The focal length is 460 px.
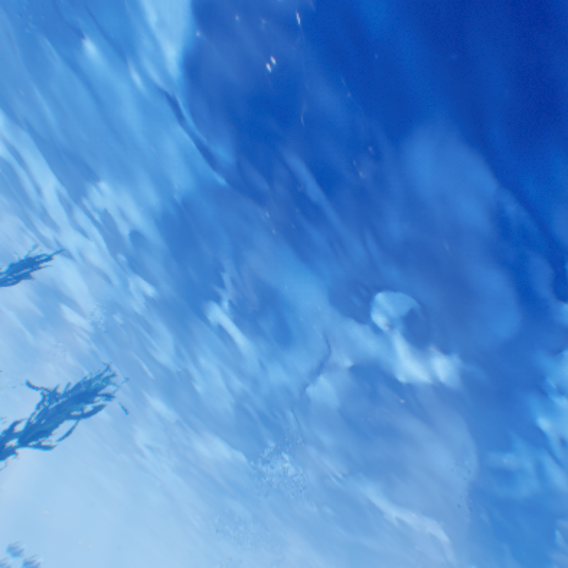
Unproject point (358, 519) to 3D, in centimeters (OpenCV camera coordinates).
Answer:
(322, 1018, 1930)

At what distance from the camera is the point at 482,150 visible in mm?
8205

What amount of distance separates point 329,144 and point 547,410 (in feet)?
26.2

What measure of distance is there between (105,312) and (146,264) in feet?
18.3

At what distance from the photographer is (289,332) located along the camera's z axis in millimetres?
14404

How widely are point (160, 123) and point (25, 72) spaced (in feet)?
17.2

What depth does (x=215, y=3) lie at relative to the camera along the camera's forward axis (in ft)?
31.3

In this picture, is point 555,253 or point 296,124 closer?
point 555,253

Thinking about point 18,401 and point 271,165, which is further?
point 18,401

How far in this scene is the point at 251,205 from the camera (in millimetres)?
12171

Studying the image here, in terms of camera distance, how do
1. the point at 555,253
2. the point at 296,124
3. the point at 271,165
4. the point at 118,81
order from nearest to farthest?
the point at 555,253 → the point at 296,124 → the point at 271,165 → the point at 118,81

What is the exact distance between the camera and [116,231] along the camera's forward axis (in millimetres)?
16572

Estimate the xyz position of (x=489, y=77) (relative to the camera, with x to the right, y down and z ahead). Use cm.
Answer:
(336, -335, 753)

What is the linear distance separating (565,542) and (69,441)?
130 ft

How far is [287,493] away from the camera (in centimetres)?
2179

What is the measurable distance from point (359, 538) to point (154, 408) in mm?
12254

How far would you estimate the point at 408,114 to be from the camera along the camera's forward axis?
8593 mm

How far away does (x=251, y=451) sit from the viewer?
21.2 meters

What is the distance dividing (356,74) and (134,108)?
6.54 metres

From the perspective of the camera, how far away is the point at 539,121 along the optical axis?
7.46m

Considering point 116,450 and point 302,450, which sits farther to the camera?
point 116,450

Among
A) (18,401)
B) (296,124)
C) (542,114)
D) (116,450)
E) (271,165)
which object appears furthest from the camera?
(18,401)

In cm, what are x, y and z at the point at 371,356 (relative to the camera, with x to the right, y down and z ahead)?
(250, 209, 1293)
